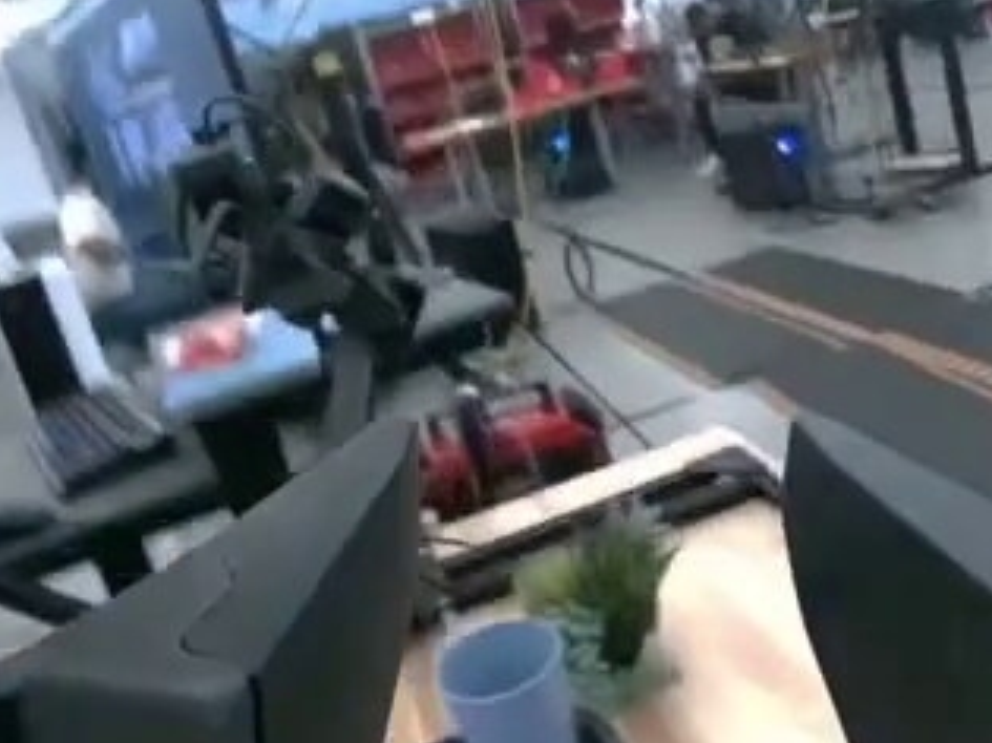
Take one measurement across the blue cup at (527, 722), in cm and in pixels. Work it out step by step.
True size ≈ 7.3 cm
Edge pixels: (460, 734), (575, 714)
Apparent size = √((575 − 460)² + (734 − 714)²) = 117 px
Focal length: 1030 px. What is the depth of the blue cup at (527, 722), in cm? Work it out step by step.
Depth = focal length × true size / apparent size = 1030 × 7.3 / 117 = 64.3 cm
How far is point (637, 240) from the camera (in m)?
5.125
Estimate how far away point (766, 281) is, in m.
4.354
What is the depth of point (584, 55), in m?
5.110
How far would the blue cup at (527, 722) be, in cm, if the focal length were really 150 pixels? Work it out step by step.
Depth = focal length × true size / apparent size = 150 × 7.3 / 117 = 9.4 cm
